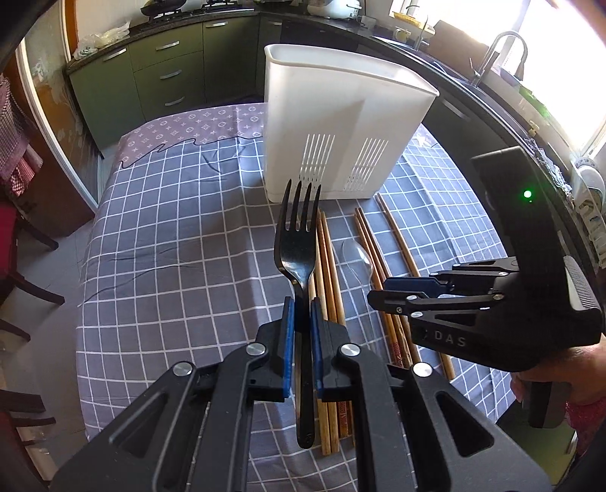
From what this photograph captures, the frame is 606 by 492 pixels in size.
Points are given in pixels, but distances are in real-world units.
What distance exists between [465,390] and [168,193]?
419mm

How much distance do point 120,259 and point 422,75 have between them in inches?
37.64

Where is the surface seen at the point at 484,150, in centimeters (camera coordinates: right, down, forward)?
(60.5, -32.1, 53.7)

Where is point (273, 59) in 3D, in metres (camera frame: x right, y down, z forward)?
(-0.018, -0.121, 0.113)

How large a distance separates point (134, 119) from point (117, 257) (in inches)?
61.55

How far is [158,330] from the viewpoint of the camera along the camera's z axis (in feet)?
0.569

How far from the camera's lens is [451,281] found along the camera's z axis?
145 mm

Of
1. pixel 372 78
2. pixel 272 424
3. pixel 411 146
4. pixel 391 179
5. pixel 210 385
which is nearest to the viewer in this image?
pixel 210 385

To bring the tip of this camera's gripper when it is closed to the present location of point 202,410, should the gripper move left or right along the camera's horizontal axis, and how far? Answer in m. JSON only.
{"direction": "left", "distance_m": 0.032}

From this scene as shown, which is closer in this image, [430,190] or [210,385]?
[210,385]

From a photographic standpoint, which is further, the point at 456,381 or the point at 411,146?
the point at 411,146

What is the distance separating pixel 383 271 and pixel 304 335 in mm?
154

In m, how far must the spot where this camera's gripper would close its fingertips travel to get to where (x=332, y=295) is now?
0.086

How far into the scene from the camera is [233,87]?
1395mm

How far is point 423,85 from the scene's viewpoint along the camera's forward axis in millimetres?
153

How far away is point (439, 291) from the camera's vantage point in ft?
0.472

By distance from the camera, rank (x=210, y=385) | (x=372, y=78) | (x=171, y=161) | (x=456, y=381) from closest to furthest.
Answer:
(x=210, y=385) < (x=372, y=78) < (x=456, y=381) < (x=171, y=161)

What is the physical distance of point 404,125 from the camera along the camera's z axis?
17.1cm

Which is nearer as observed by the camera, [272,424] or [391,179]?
[272,424]

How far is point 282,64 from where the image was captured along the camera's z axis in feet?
0.371

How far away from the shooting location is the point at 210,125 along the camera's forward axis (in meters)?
0.310

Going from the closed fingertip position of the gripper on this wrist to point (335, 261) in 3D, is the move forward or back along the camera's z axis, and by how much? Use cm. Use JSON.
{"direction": "forward", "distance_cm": 10.1}

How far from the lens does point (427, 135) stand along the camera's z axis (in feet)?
1.301

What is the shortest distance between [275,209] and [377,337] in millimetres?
168

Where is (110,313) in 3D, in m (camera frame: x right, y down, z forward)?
(-0.191, 0.066, 0.169)

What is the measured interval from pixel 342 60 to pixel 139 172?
282 millimetres

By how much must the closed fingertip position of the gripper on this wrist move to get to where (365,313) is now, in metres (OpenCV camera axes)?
(0.061, 0.027, 0.080)
